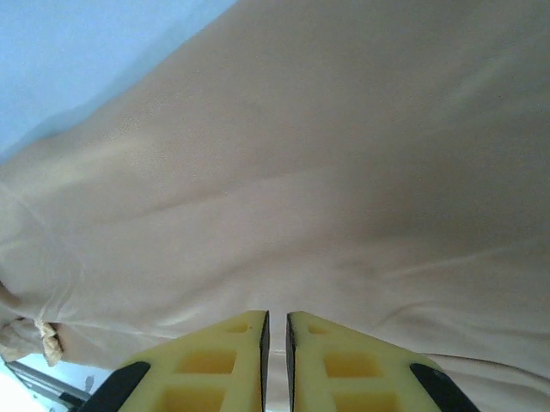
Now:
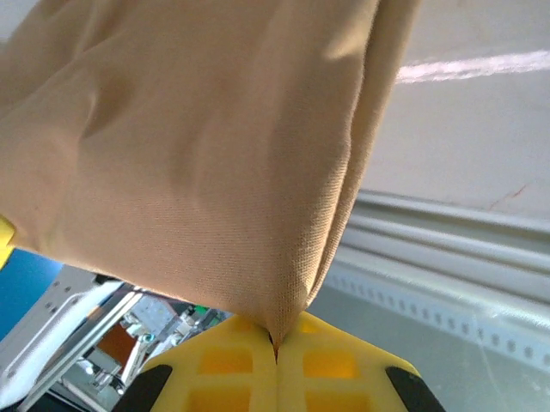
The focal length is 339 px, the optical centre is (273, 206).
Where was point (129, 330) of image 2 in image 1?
out of view
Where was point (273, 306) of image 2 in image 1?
moved
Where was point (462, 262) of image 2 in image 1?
out of view
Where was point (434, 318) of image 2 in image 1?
out of view
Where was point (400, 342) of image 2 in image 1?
out of view
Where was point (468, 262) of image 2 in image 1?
out of view
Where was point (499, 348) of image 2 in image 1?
out of view
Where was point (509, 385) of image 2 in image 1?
out of view
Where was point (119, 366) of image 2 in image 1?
out of view
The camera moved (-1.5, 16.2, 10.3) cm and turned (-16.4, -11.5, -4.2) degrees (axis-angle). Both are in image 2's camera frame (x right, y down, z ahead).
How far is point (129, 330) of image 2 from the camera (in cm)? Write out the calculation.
Match in image 1: out of view, so can't triangulate
Estimated depth ≈ 129.0 cm
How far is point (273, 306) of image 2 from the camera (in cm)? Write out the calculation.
Match in image 1: it moved, so can't triangulate
Estimated depth ≈ 8.2 cm
